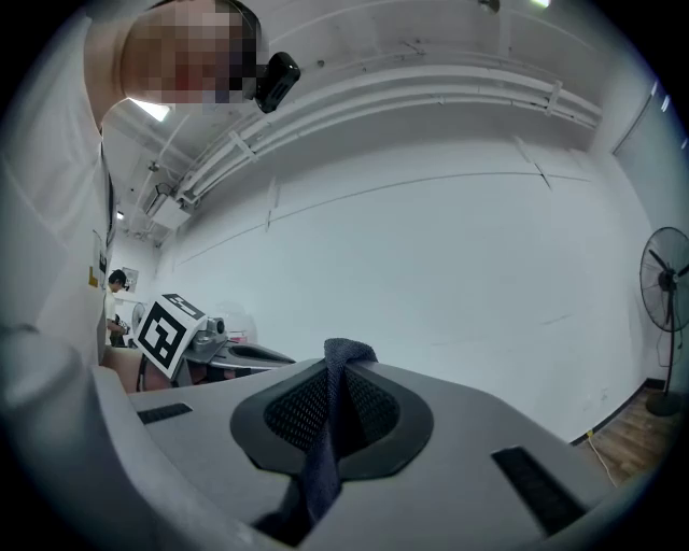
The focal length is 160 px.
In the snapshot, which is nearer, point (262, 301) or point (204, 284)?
point (262, 301)

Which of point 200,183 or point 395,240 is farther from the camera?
point 200,183

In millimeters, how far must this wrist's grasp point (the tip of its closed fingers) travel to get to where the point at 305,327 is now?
1033

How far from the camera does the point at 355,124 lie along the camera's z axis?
1.48 meters

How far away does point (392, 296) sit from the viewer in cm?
92.6

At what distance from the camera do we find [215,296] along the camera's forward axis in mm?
1478

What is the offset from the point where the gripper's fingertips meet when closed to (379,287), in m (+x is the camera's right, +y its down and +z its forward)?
(0.228, 0.034, 0.856)

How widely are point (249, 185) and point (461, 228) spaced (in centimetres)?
231.4

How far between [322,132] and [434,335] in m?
2.34

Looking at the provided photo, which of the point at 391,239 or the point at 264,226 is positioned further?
the point at 264,226

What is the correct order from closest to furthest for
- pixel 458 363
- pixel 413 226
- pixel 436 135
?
pixel 458 363
pixel 413 226
pixel 436 135

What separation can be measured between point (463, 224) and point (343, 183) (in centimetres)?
96.4

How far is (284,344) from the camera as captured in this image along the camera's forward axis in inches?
42.40

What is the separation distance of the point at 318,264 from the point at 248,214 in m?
1.14

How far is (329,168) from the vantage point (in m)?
1.38

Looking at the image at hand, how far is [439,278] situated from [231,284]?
68.72 inches

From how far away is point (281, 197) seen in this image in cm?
148.8

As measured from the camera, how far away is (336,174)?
4.350 ft

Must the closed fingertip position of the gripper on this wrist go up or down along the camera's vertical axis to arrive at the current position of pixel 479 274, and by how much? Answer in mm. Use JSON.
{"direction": "up", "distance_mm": 45}

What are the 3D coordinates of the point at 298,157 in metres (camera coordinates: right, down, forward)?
(-0.501, -1.324, 1.593)

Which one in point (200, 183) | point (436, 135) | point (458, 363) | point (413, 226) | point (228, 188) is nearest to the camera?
point (458, 363)

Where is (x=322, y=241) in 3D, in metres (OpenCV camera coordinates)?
(-0.150, -0.236, 1.180)

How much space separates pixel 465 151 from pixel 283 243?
1.74 meters

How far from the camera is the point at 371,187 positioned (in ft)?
3.79

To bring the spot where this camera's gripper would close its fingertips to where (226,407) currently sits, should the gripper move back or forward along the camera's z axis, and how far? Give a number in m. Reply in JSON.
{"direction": "back", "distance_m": 0.061}

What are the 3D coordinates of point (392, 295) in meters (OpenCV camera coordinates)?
(0.292, 0.129, 0.928)

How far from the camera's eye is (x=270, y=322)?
1.16 m
